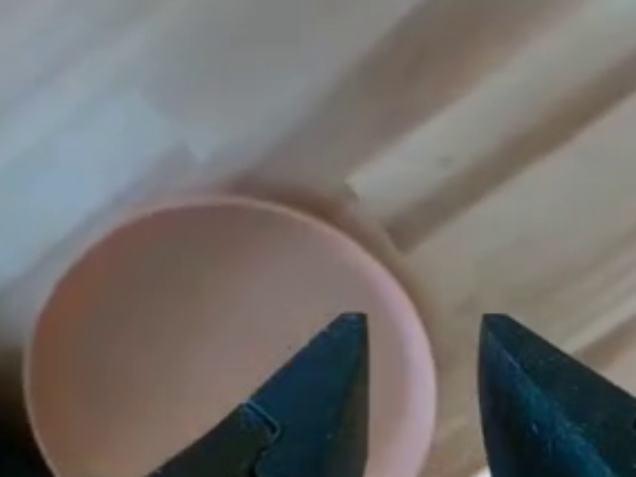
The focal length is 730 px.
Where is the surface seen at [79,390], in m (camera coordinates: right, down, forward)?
(-0.114, 0.073, 0.359)

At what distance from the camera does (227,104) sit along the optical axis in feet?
1.038

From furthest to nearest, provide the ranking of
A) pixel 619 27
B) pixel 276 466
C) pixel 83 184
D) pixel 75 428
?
pixel 75 428 → pixel 83 184 → pixel 619 27 → pixel 276 466

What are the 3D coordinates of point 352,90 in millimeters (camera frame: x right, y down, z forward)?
(15, -64, 311)

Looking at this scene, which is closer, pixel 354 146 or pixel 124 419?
pixel 354 146

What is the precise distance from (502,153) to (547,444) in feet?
0.832

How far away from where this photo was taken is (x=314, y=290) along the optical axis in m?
0.337

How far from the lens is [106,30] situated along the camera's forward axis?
311mm

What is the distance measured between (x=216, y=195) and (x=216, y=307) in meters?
0.054

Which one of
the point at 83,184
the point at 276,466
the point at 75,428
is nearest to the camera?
the point at 276,466

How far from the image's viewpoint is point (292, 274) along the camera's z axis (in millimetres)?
336

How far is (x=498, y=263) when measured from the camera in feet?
1.076

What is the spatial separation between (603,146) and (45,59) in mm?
245

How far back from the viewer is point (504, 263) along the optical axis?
12.91 inches

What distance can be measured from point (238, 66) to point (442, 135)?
9.3cm

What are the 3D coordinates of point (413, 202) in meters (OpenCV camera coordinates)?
(0.043, -0.016, 0.323)

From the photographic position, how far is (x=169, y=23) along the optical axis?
309mm

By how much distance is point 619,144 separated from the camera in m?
0.310

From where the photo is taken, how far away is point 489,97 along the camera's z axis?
30.8 centimetres

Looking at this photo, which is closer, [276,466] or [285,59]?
[276,466]

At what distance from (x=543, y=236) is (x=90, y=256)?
206mm

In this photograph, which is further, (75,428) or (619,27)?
(75,428)

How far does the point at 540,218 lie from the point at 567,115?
0.155 ft
